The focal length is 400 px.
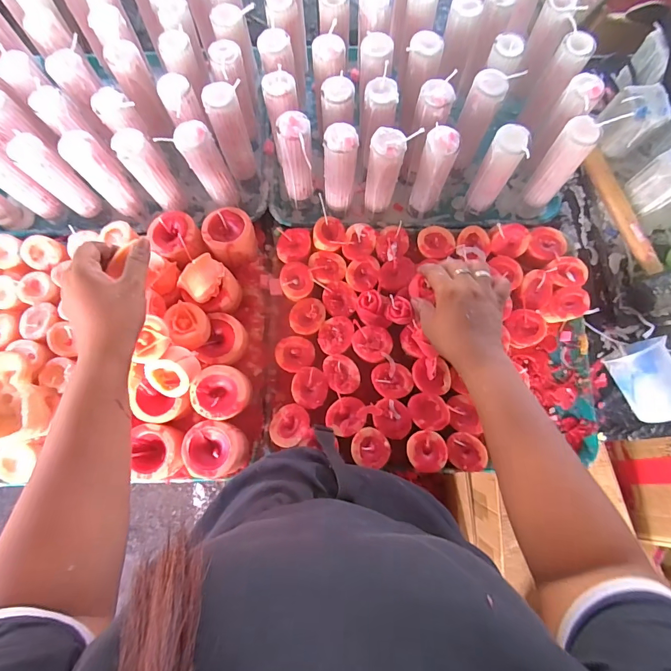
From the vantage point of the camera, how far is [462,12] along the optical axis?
0.503 metres

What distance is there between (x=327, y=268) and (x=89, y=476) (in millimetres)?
371

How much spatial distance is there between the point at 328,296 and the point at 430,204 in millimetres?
198

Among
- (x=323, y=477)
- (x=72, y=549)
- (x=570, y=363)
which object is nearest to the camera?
(x=72, y=549)

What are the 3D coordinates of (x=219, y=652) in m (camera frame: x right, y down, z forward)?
(-0.048, 0.133, 0.166)

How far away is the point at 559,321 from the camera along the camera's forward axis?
567mm

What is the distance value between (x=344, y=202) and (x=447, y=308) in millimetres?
247

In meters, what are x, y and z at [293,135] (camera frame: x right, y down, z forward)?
(-0.049, -0.235, 0.467)

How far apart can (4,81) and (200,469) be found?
0.547 meters

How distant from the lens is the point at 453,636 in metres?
0.177

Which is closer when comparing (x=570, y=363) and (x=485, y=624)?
(x=485, y=624)

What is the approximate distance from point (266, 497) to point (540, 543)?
0.815 feet

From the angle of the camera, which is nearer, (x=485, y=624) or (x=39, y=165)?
(x=485, y=624)

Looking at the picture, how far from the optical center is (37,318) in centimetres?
52.6

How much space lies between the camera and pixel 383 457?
500 mm

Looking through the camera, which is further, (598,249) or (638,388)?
(598,249)

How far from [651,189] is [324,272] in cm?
47.5

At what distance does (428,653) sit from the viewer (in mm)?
173

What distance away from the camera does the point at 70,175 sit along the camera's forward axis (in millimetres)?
514

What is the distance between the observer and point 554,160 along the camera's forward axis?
501mm

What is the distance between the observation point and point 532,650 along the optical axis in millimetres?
172

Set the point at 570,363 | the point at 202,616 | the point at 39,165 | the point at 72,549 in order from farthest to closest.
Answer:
the point at 570,363
the point at 39,165
the point at 72,549
the point at 202,616

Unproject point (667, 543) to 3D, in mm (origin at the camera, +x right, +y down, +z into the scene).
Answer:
(596, 373, 713)
